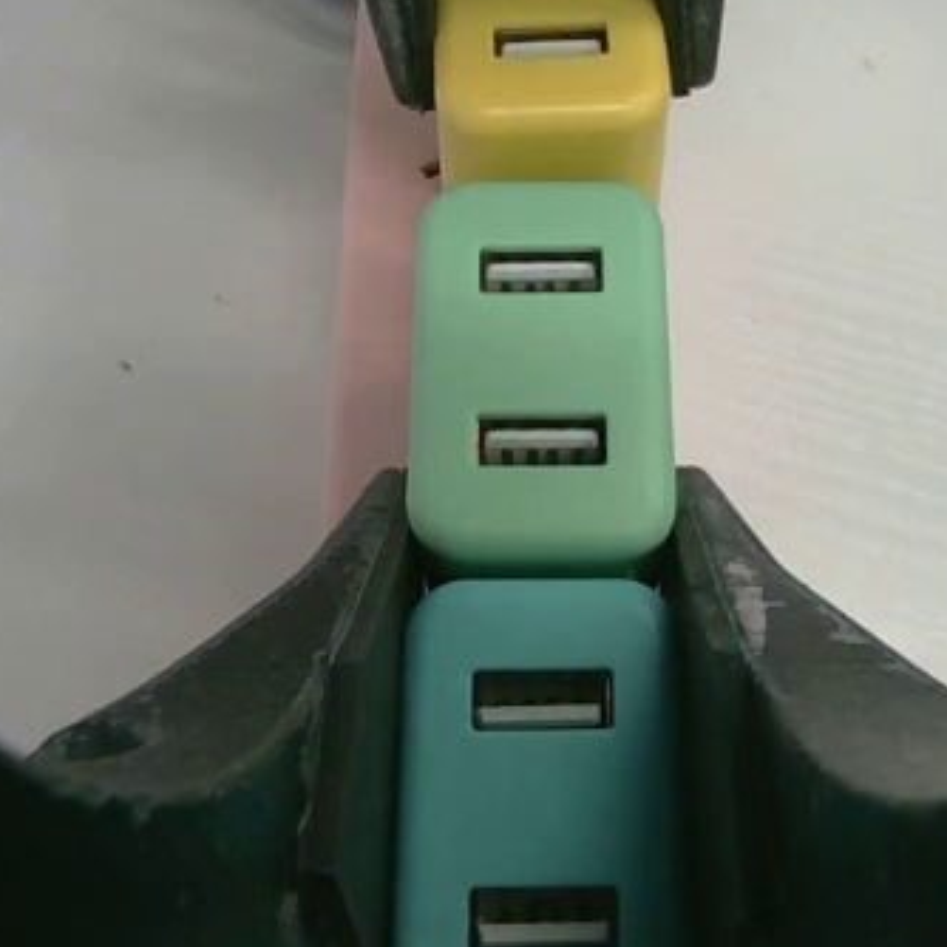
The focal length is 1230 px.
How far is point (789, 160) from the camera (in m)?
0.250
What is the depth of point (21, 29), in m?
0.253
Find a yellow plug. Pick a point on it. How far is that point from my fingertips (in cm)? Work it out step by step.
Where the fingertips would meet: pixel (550, 495), depth ≈ 14.9 cm
Yellow plug: pixel (551, 26), depth ≈ 13.4 cm
Forward = object depth − fingertip depth = 13.4 − 14.9 = -1.5 cm
Right of the fingertips ≈ 0.0 cm
Down from the fingertips ≈ -5.3 cm
Straight-line distance = √(forward² + right² + down²) = √((-1.5)² + 0.0² + (-5.3)²) = 5.5 cm
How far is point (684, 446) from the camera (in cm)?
21.8
